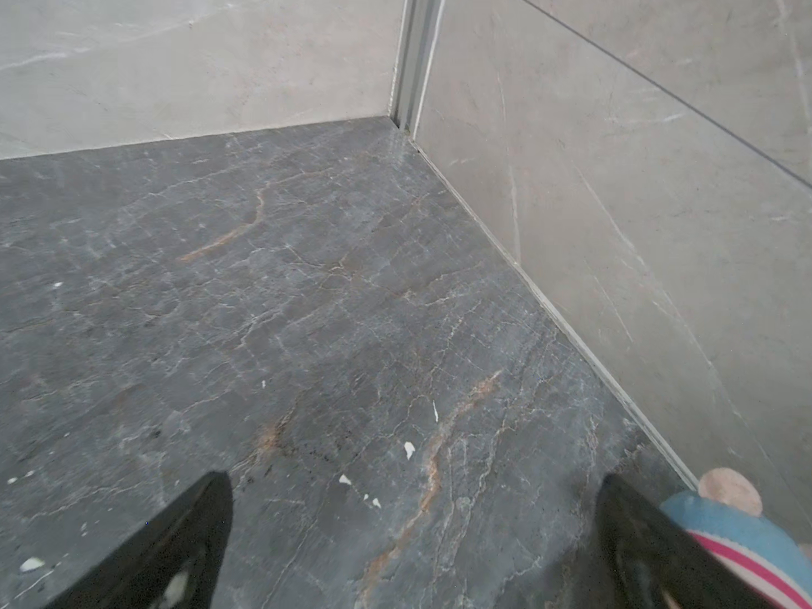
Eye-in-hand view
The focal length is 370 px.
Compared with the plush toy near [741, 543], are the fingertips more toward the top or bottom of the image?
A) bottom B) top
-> B
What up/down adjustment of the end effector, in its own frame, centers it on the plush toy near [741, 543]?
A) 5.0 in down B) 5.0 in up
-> A
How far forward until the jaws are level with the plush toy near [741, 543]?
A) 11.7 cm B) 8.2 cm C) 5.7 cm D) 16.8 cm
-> C
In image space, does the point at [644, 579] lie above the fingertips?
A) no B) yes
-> A
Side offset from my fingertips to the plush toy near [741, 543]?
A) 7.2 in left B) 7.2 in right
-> B
